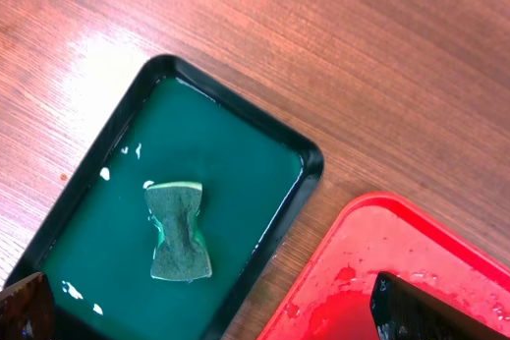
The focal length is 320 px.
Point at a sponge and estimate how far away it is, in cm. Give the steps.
Location: (181, 263)
Endpoints: (174, 182), (181, 280)
Span in pixels = √((181 − 174)² + (280 − 182)²) = 98 px
Real span ≈ 9.1 cm
Distance = focal length × real span / span in pixels = 320 × 9.1 / 98 = 29.7 cm
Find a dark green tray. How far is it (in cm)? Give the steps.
Location: (186, 133)
Endpoints: (75, 173), (252, 285)
Span in pixels = √((252 − 75)² + (285 − 173)²) = 209 px
Real span ≈ 20.1 cm
Distance = focal length × real span / span in pixels = 320 × 20.1 / 209 = 30.8 cm
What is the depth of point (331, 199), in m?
0.327
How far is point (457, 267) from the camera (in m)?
0.326
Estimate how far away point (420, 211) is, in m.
0.313
